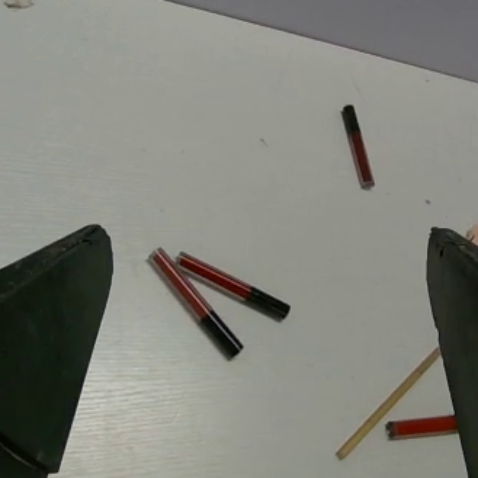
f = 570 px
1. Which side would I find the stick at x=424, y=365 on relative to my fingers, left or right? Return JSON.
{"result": "right"}
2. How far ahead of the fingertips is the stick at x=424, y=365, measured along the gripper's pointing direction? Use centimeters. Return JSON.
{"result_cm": 11.7}
